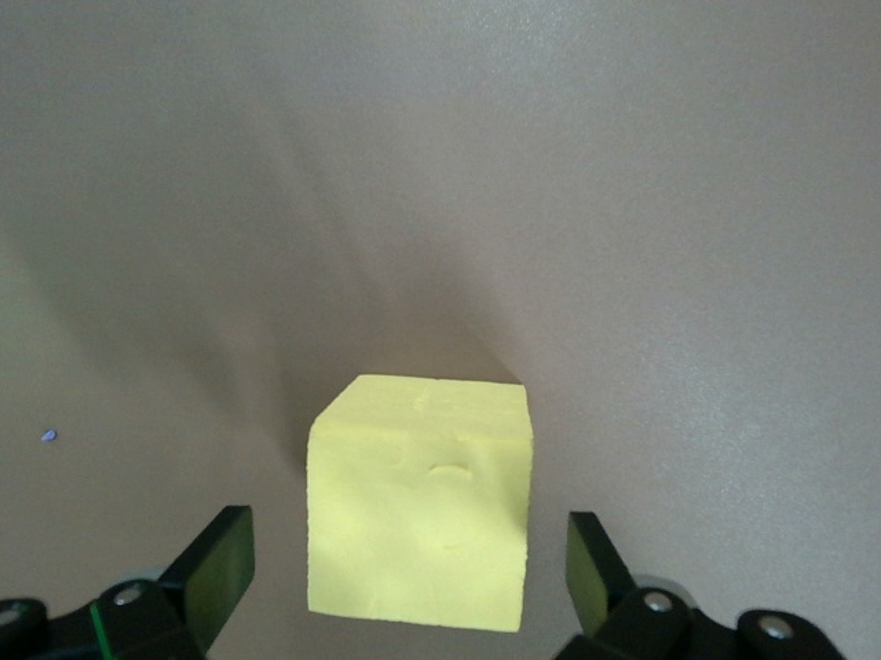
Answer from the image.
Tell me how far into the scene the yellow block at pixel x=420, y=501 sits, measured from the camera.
14.8 centimetres.
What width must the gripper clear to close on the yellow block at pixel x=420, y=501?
6.2 centimetres.
